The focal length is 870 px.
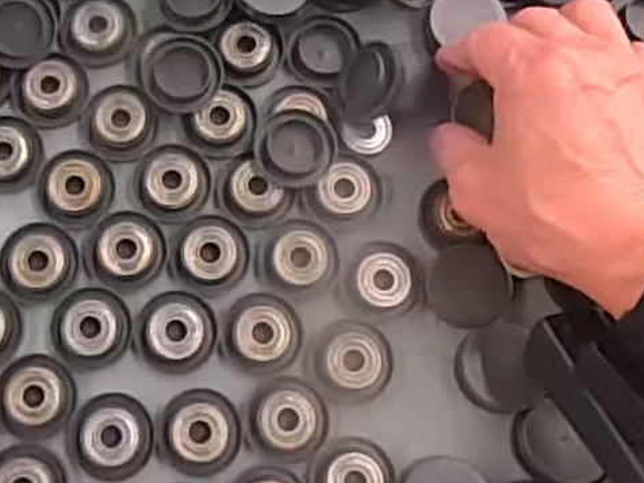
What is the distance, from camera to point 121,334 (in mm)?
342

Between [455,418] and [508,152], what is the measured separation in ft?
0.380

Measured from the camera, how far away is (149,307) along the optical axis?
34.5 cm

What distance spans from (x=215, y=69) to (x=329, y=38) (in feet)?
0.182

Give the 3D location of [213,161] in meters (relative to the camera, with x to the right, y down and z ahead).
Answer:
(-0.047, -0.034, 0.359)

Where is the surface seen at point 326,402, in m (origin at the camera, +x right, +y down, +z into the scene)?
(-0.001, 0.062, 0.348)

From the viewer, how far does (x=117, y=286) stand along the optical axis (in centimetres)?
34.7

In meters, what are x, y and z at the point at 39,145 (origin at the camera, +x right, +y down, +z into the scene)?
(-0.120, -0.041, 0.349)

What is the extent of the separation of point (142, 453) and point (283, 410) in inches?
2.24

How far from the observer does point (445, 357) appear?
1.182ft

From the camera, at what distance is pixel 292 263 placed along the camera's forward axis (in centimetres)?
35.1

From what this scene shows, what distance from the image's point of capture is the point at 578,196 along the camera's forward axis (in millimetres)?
290

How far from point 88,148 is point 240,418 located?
0.128m

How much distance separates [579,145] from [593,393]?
0.081 metres

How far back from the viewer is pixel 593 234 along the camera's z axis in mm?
289

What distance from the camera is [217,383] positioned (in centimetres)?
34.5

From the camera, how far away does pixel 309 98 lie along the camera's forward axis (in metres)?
0.367
